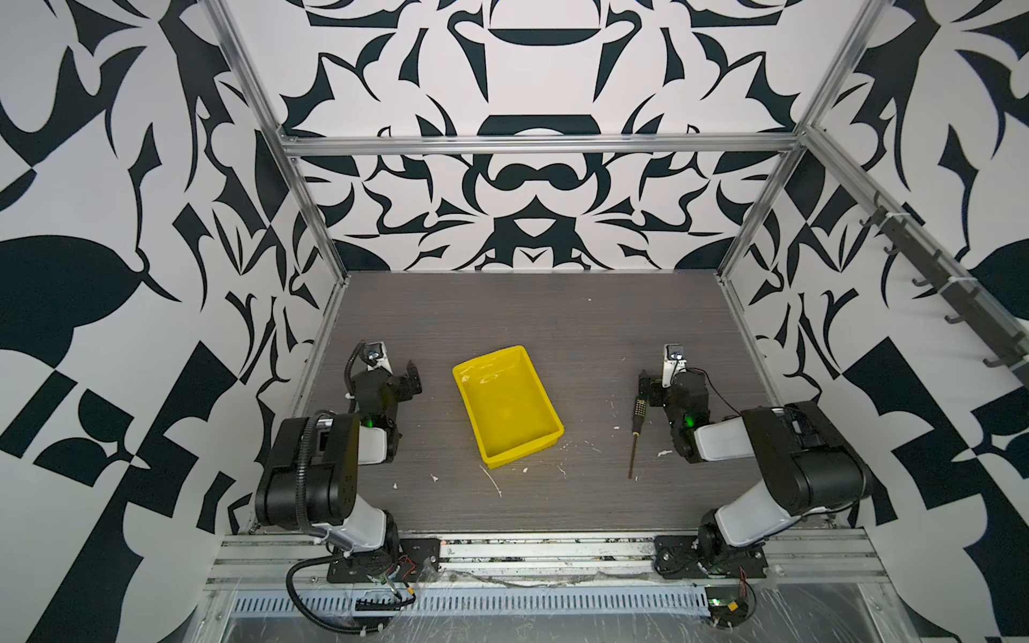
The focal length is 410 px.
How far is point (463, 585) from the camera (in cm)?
72.7
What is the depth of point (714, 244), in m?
1.198
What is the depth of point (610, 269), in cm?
127.6
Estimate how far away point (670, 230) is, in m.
1.163
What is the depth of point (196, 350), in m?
0.720
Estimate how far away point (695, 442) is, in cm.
70.3
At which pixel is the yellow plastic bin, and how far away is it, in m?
(510, 413), 0.955 m
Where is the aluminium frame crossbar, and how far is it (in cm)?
(282, 144), 93.5 cm
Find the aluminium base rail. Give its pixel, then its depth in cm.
(231, 560), 76.7 cm
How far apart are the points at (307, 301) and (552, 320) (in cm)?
67.8
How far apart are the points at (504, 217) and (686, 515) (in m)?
0.836
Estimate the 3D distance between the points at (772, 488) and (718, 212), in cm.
83.6
